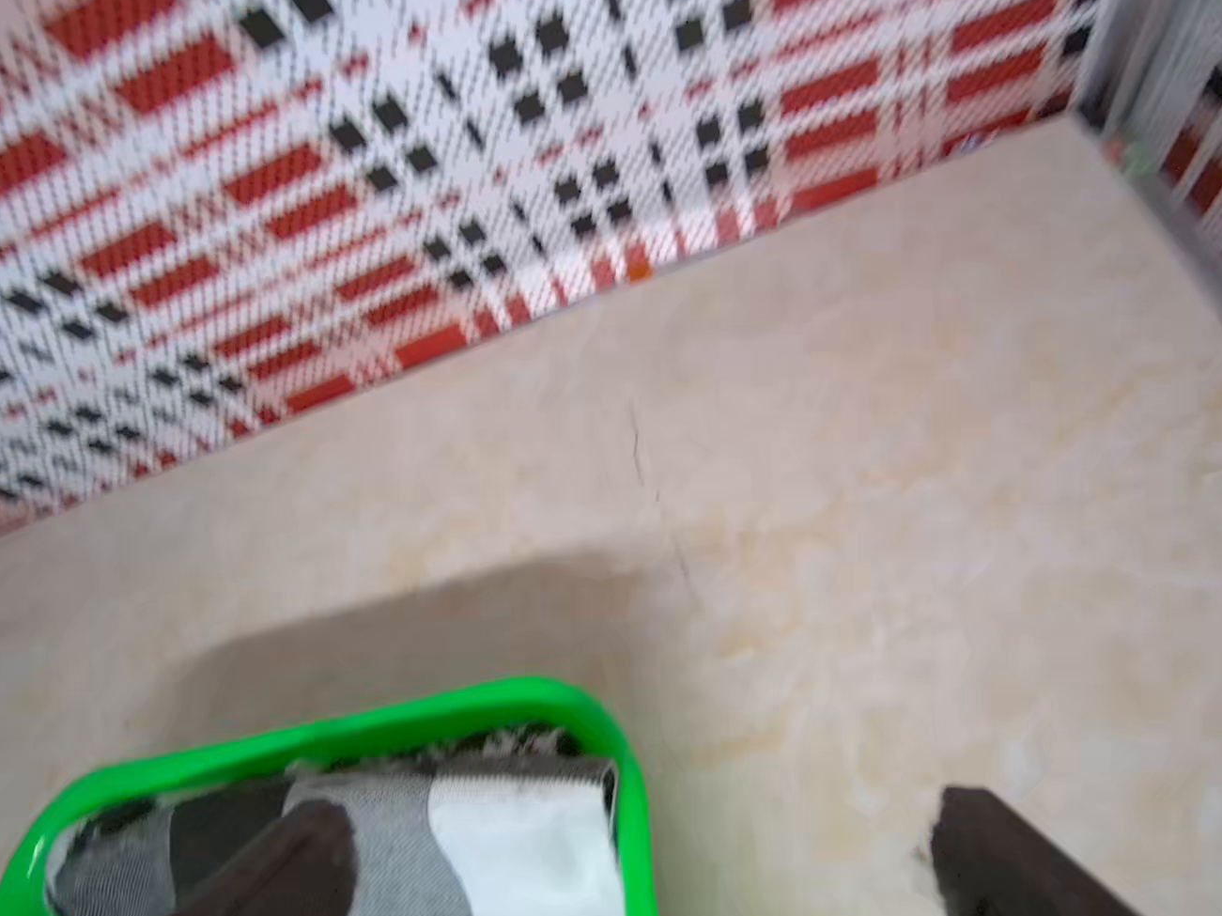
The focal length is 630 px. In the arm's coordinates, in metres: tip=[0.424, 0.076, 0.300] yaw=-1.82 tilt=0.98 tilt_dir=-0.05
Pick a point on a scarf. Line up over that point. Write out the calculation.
Scarf: at (528, 887)
Going straight down, the gripper lands at: (780, 854)
Error right in the picture: about -0.105 m
Error up in the picture: about -0.012 m
Picture right, in the arm's axes = (cos(yaw), sin(yaw)) = (cos(-1.82), sin(-1.82)) = (-0.247, -0.969)
Picture up, in the arm's axes = (-sin(yaw), cos(yaw)) = (0.969, -0.247)
Move = error right * picture right + error up * picture up = -0.105 * (-0.247, -0.969) + (-0.012) * (0.969, -0.247) = (0.014, 0.105) m
Goal = tip + move = (0.424, 0.076) + (0.014, 0.105) = (0.438, 0.181) m
Distance to move = sqrt(0.014^2 + 0.105^2) = 0.106 m
Already lined up (within 0.02 m)? 0.106 >= 0.02, so no
